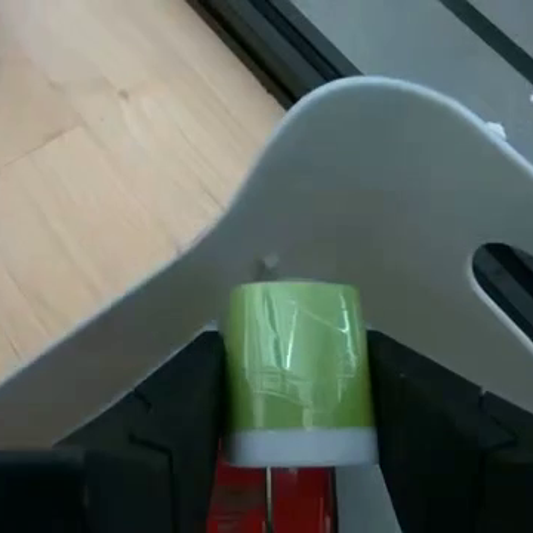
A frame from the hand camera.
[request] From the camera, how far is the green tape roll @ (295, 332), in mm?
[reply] 90
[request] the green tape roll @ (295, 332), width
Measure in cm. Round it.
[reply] 3
